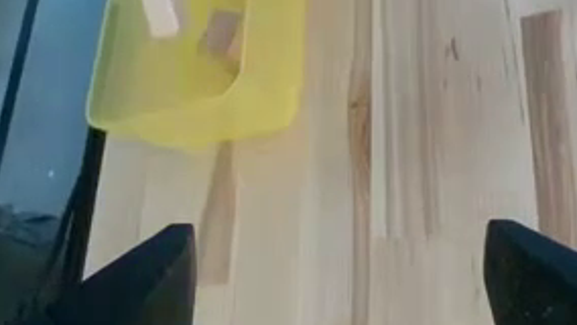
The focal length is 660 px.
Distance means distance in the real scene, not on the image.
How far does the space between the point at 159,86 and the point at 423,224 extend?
210mm

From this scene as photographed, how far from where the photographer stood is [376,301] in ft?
1.120

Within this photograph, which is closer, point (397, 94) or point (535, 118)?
point (535, 118)

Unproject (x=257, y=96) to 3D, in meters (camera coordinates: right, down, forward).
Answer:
(-0.018, -0.038, 0.376)

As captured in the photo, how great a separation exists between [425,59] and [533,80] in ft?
0.206

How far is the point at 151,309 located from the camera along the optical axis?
0.268ft

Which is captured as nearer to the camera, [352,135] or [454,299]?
[454,299]

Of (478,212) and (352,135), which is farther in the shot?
(352,135)

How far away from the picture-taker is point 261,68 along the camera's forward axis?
0.378 m

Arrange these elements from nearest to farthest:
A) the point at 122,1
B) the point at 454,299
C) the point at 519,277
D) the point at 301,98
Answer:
1. the point at 519,277
2. the point at 454,299
3. the point at 301,98
4. the point at 122,1

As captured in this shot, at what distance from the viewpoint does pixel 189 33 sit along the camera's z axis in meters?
0.474

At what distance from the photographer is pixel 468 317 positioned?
31.4 centimetres

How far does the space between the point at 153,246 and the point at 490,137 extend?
0.271m

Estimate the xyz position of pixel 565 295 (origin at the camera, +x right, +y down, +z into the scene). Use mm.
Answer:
(34, 16, 80)

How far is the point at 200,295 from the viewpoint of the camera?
404mm

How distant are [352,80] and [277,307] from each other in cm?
14.0

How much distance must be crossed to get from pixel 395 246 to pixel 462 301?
0.147ft

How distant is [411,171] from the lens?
0.355 m

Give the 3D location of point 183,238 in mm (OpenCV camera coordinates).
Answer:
(-16, 12, 102)

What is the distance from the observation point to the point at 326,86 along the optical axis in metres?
0.406

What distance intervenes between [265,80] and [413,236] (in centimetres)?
12.1

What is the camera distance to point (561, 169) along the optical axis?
0.312 metres

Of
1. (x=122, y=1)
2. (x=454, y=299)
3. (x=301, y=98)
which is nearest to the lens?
(x=454, y=299)
